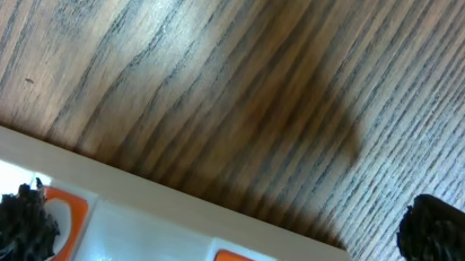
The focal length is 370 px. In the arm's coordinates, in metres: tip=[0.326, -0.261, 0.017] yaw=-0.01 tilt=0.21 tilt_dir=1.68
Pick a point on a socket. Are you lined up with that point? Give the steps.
Socket: at (158, 237)
Where the gripper would land: (235, 168)
Offset right in the image ≈ -0.020 m
Offset up in the image ≈ -0.011 m
Image right, in the arm's axes = (cos(yaw), sin(yaw)) = (cos(-0.01), sin(-0.01)) = (1.000, -0.010)
Image up, in the arm's axes = (-sin(yaw), cos(yaw)) = (0.010, 1.000)
Move = offset right · image right + offset up · image up = -0.020 · (1.000, -0.010) + (-0.011) · (0.010, 1.000) = (-0.020, -0.011) m
New position = tip + move = (0.326, -0.261) + (-0.020, -0.011) = (0.306, -0.272) m
Distance to move = √((-0.020)² + (-0.011)²) = 0.023 m
Lined up (within 0.02 m)? 0.023 ≥ 0.02, so no
